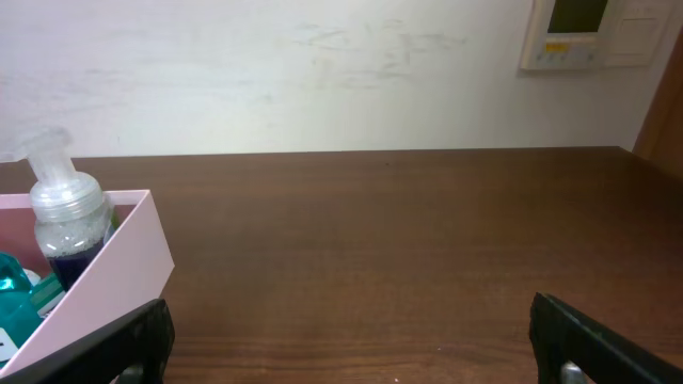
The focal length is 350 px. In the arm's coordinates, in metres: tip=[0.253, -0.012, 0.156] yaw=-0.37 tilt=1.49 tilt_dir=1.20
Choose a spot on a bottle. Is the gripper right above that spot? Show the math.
Bottle: pixel (77, 222)
Spot straight below the gripper: below the image
Gap right in the image ≈ -0.195 m
Gap up in the image ≈ 0.144 m
Image right, in the arm's axes = (cos(yaw), sin(yaw)) = (cos(-0.37), sin(-0.37)) = (0.932, -0.362)
Image up, in the arm's axes = (-sin(yaw), cos(yaw)) = (0.362, 0.932)
Move = gap right × image right + gap up × image up = -0.195 × (0.932, -0.362) + 0.144 × (0.362, 0.932) = (-0.130, 0.205) m
Target = tip + move = (0.253, -0.012) + (-0.130, 0.205) = (0.123, 0.193) m
Length of the move = √((-0.130)² + 0.205²) = 0.243 m
Lined up (within 0.02 m)? 0.243 ≥ 0.02, so no
